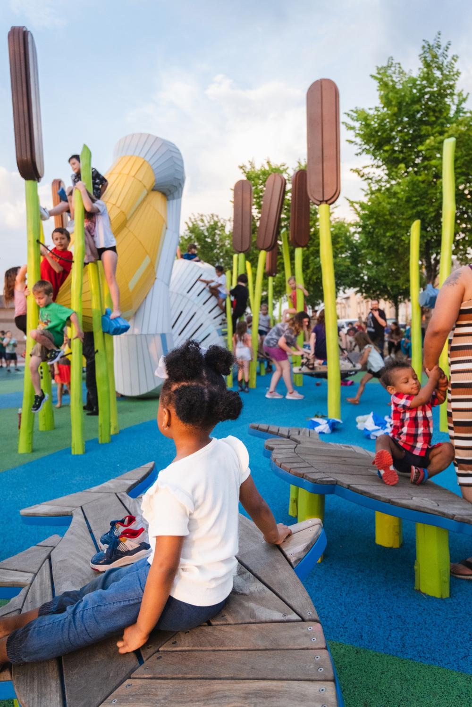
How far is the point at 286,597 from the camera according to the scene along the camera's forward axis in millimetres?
1566

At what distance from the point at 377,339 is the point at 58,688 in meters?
12.3

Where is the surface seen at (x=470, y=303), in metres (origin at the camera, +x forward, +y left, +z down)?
(2.64, -1.23, -0.26)

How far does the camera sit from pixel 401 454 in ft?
9.78

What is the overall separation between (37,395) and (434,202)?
15.4 metres

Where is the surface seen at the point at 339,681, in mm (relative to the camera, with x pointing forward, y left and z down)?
(1910, -390, 1243)

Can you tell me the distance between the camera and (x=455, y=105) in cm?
1752

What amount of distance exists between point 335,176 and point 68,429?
4.78 meters

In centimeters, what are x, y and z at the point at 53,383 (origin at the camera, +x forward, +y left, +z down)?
(1384, 500, 82)

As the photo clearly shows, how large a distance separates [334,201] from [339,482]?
437 cm

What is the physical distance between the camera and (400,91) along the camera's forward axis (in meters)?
17.5

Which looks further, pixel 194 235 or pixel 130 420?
pixel 194 235

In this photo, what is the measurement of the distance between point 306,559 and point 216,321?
33.2ft

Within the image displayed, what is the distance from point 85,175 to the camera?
5.96m

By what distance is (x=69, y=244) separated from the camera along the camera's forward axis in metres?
6.74

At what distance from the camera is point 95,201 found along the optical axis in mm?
6137

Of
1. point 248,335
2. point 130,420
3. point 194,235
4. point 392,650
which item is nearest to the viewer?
point 392,650

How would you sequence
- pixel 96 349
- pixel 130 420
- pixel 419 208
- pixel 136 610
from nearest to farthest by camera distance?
pixel 136 610 → pixel 96 349 → pixel 130 420 → pixel 419 208

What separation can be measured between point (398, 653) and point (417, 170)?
59.9 ft

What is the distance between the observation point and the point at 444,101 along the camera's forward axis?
57.5 feet

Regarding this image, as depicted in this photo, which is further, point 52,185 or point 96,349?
point 52,185

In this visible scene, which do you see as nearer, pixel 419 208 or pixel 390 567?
pixel 390 567

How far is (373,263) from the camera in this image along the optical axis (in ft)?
77.5
